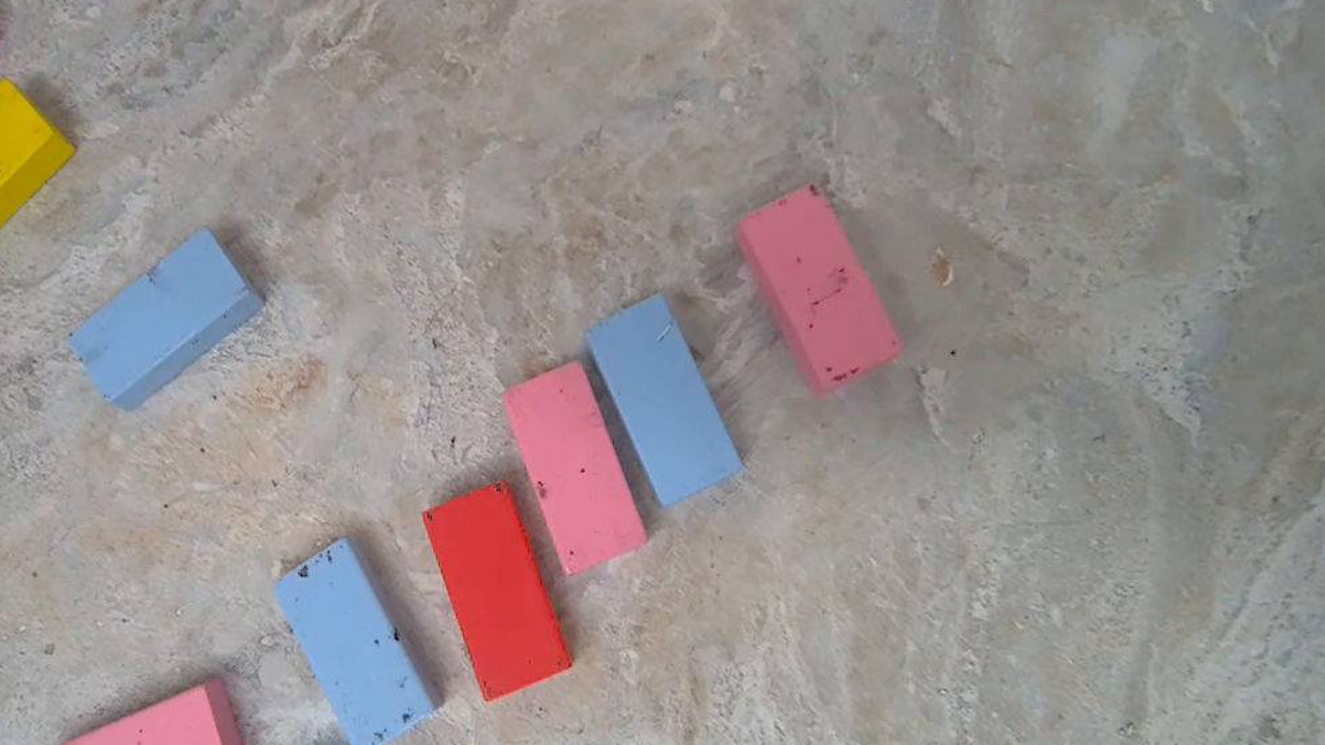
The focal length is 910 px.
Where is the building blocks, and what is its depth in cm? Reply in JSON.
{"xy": [358, 644], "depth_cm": 29.2}
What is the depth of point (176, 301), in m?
0.31
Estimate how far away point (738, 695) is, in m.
0.29
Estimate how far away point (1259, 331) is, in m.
0.30
